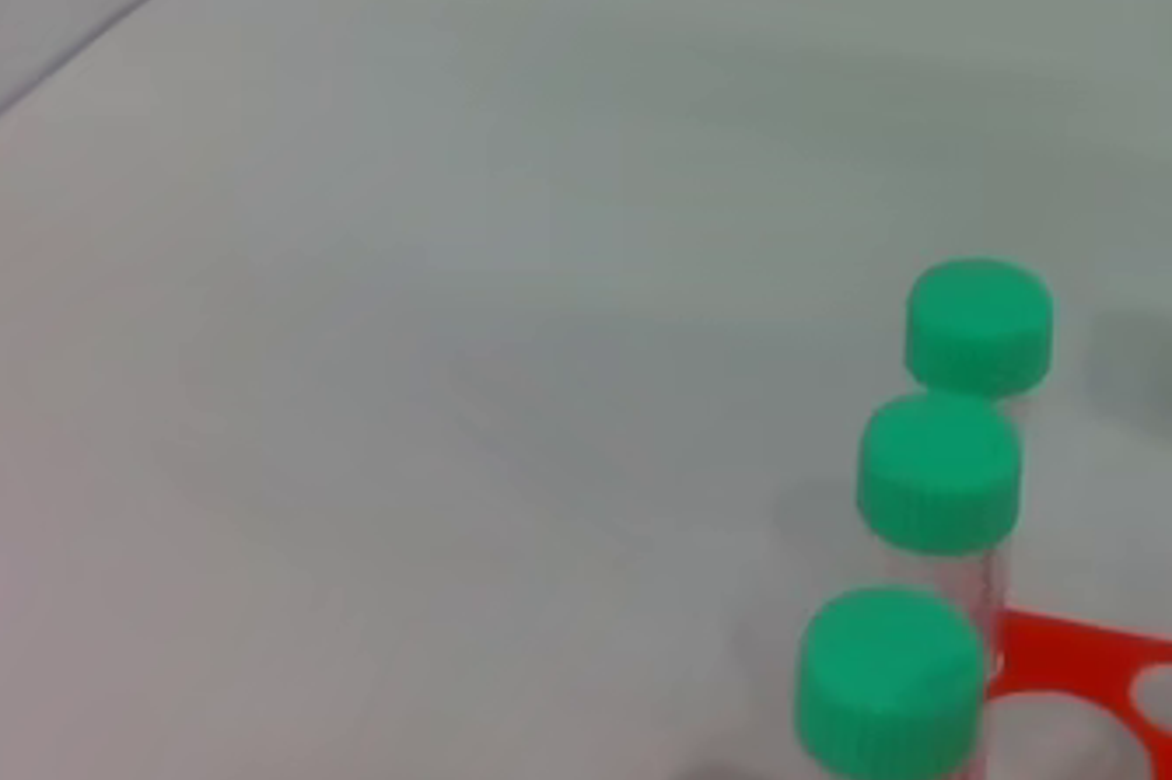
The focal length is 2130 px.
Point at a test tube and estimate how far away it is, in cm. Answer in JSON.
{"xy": [890, 690], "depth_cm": 22.9}
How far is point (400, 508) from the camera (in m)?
0.431
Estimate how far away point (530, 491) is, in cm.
43.8
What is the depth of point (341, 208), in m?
0.527
